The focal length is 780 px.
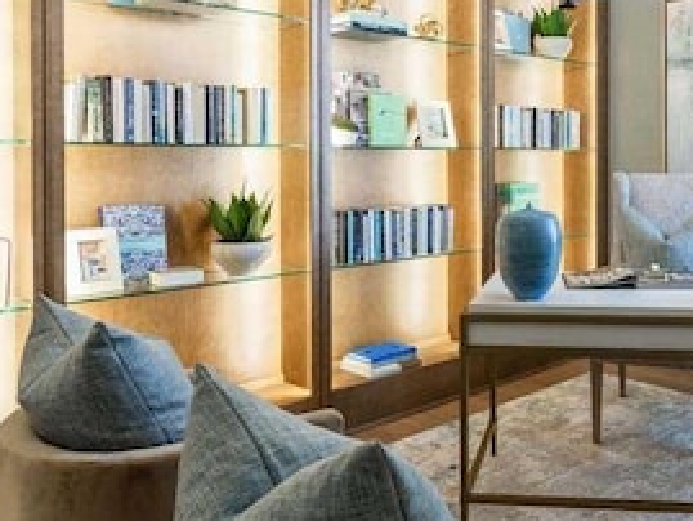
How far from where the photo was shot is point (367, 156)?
3680mm

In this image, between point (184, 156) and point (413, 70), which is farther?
point (413, 70)

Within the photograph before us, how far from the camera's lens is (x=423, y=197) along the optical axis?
12.8 feet

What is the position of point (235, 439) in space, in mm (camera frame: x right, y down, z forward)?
(-129, 220, 1079)

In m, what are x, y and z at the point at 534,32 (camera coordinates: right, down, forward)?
(1.02, -1.23, 4.01)

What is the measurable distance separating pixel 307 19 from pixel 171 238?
1004 millimetres

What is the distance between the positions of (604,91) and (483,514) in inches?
108

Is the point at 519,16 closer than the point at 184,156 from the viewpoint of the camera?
No

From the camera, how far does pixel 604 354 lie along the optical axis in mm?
2201

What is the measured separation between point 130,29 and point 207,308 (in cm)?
111

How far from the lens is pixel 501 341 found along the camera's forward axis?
2.27 m

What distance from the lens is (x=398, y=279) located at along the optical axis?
3875mm

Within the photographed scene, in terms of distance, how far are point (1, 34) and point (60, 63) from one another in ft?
0.76

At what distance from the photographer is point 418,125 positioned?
368 centimetres

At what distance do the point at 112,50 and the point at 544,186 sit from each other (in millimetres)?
2445

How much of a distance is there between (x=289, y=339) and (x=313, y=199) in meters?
0.59

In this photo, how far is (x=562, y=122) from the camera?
419cm

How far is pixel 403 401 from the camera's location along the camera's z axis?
3.62 meters

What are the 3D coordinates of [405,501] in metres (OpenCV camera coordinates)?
(0.07, 0.25, 0.88)

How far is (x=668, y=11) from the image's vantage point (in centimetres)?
396

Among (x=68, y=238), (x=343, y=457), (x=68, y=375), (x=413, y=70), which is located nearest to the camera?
(x=343, y=457)

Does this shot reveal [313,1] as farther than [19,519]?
Yes

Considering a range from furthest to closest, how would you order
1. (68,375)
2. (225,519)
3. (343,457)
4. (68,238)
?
(68,238) → (68,375) → (225,519) → (343,457)
